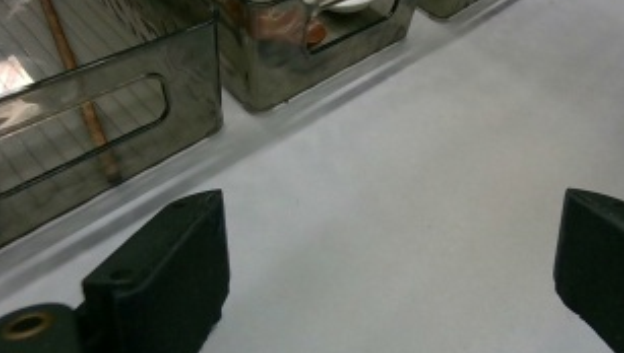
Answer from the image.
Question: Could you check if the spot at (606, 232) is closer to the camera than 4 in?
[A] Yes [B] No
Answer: [A] Yes

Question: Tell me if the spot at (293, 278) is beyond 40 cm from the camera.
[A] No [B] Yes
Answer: [A] No

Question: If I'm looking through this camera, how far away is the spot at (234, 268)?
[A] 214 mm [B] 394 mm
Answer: [A] 214 mm

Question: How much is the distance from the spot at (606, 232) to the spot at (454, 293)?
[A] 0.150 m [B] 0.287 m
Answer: [A] 0.150 m

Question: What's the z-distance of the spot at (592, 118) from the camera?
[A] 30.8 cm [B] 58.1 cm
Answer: [A] 30.8 cm

